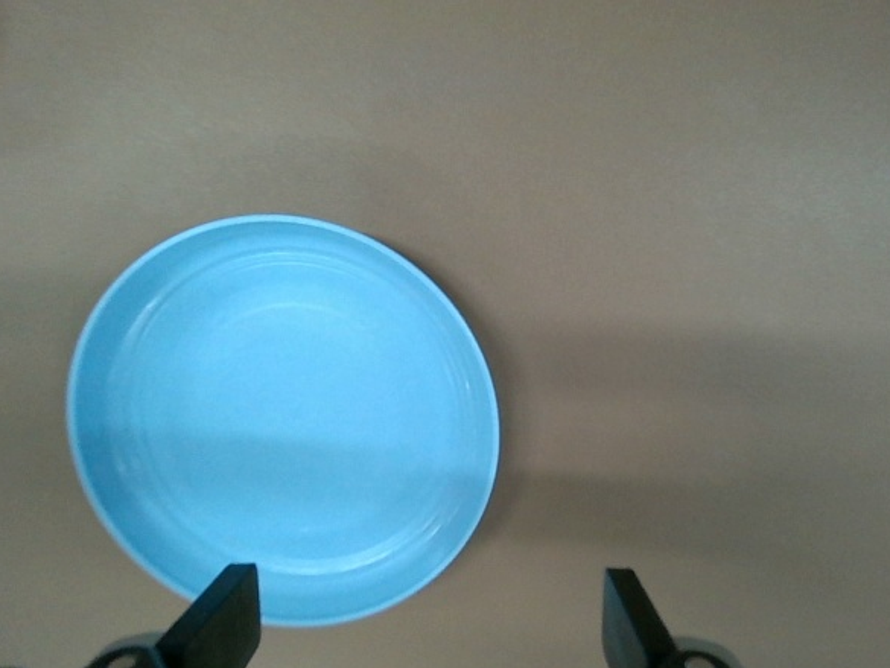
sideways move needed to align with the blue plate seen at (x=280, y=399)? Left: 8.3 cm.
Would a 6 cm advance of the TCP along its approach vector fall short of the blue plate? Yes.
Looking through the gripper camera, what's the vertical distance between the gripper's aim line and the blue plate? Up: 3.0 cm.
